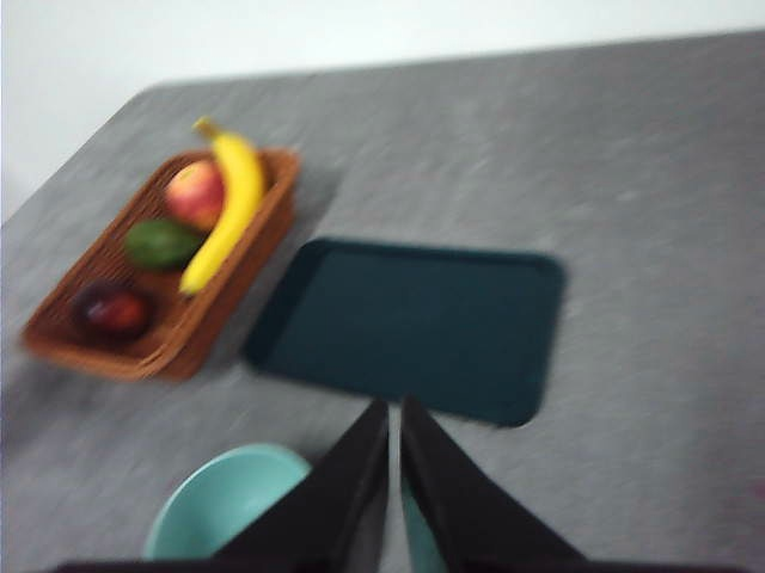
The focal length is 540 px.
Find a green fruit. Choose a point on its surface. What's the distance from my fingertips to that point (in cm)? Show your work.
Where the fingertips would meet: at (396, 414), depth ≈ 12.3 cm
Green fruit: at (160, 244), depth ≈ 54.6 cm
Ahead = object depth − fingertip depth = 54.6 − 12.3 = 42.3 cm
Right of the fingertips ≈ -23.4 cm
Down from the fingertips ≈ -7.1 cm
Distance = √(ahead² + right² + down²) = √(42.3² + (-23.4)² + (-7.1)²) = 48.9 cm
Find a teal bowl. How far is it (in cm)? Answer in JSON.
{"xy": [230, 492], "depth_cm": 38.6}
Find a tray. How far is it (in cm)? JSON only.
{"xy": [173, 349], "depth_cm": 44.1}
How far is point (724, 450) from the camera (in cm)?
33.4
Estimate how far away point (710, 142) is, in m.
0.500
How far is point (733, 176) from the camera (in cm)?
46.8
